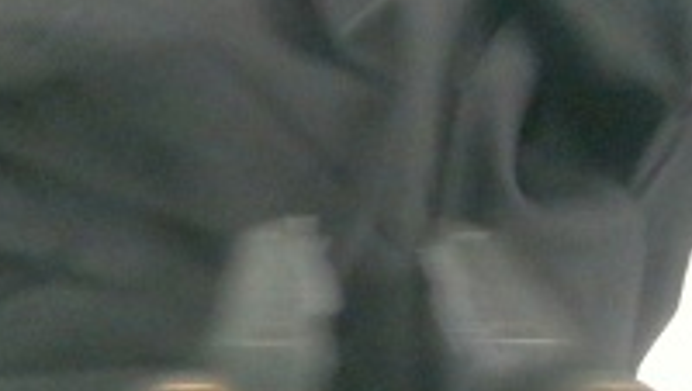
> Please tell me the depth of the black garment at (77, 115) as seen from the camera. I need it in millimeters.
126
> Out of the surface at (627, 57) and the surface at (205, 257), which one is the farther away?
surface at (627, 57)
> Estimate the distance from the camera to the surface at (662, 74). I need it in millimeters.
145
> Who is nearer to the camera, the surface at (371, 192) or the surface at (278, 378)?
surface at (278, 378)
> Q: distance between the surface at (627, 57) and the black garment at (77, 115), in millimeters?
101
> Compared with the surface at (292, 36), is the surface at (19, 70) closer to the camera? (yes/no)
yes
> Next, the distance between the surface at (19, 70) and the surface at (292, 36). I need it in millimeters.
52
